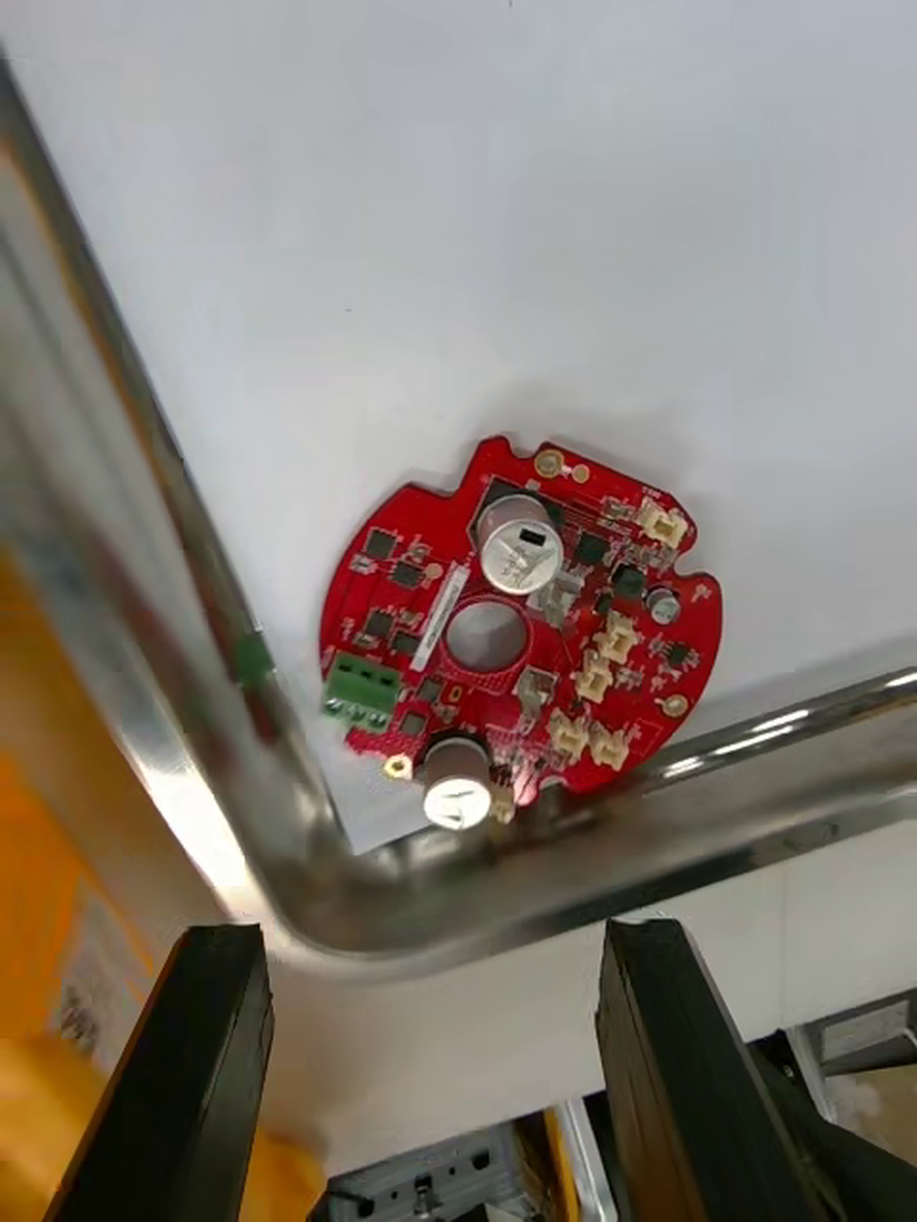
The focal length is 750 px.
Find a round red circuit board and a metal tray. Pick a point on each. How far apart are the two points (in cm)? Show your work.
Round red circuit board: at (516, 629), depth ≈ 17.3 cm
Metal tray: at (574, 898), depth ≈ 18.7 cm
Difference in the image plane ≈ 7.0 cm
Depth difference = 18.7 - 17.3 = 1.4 cm
Straight-line distance = √(difference in the image plane² + depth difference²) = √(7.0² + 1.4²) = 7.1 cm
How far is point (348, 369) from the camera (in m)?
0.14
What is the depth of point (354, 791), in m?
0.19
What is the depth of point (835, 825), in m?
0.19
